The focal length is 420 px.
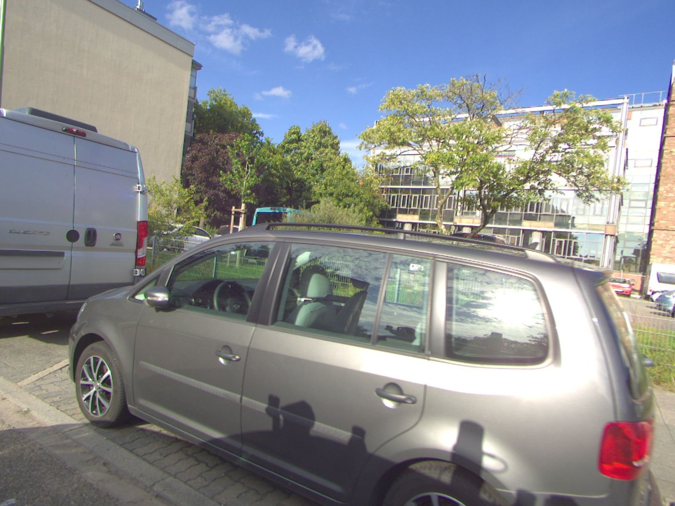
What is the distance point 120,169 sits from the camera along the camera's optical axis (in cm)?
547

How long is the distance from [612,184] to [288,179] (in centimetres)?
3639

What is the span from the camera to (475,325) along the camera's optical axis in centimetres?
209

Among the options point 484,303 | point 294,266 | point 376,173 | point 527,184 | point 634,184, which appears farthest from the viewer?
point 376,173

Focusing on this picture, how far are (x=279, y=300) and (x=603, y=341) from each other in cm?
159

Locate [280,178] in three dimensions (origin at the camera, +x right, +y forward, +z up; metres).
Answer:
(-5.93, 43.72, 7.46)

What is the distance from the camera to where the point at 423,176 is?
8.03 metres

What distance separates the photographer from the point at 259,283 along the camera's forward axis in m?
2.33

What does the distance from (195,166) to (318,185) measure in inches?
547

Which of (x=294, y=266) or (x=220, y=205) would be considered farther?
(x=220, y=205)

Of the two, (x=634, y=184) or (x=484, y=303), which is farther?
(x=634, y=184)

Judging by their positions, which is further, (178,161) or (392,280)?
(178,161)

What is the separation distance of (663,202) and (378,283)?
42460 millimetres

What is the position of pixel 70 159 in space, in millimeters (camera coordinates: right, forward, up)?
(-3113, 4903, 1048)

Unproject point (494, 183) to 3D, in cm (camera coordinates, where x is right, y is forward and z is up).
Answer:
(306, 814, 130)

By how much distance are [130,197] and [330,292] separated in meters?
4.09

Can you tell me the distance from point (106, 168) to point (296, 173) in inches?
1630

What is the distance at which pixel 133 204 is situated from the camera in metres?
5.61

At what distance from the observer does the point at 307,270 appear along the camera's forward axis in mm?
2656

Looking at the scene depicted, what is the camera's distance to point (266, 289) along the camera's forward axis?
7.61ft

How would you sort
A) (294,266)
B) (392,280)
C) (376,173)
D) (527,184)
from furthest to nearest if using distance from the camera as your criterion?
(376,173) > (527,184) > (294,266) > (392,280)

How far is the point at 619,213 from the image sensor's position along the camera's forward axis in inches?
1612

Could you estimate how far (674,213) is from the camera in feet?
115
